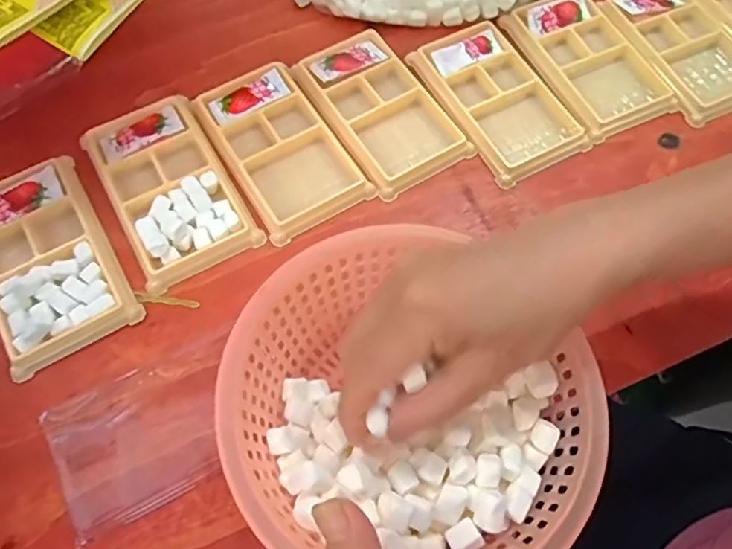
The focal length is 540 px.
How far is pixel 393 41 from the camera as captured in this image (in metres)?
0.43

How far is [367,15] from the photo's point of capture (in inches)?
16.91

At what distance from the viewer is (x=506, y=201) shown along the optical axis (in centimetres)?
38.0

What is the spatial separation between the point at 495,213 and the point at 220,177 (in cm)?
19.1

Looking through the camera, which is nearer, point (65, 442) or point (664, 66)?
point (65, 442)

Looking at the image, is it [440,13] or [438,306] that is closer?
[438,306]

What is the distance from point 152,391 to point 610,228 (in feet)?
0.85

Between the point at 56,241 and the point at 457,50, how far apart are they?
0.32 m

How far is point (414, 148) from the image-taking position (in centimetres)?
39.6

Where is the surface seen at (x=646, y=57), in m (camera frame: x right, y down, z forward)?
(0.220, -0.170, 0.423)

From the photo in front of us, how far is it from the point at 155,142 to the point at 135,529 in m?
0.24

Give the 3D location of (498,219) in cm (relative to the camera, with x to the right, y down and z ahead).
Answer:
(9.2, -3.8, 37.3)

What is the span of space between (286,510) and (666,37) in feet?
1.50

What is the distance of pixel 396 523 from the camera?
0.23 m

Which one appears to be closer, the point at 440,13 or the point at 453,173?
the point at 453,173

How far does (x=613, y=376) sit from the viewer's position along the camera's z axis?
0.33 m

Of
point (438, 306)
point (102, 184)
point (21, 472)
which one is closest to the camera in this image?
point (438, 306)

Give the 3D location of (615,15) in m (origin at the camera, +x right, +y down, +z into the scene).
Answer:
(0.200, -0.207, 0.432)

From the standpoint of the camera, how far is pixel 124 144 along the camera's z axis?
375 mm

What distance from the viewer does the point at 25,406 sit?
1.021 feet

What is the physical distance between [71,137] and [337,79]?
20.0 cm

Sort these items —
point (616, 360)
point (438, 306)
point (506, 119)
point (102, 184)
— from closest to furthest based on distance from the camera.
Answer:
point (438, 306) < point (616, 360) < point (102, 184) < point (506, 119)

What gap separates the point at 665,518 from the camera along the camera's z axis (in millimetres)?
403
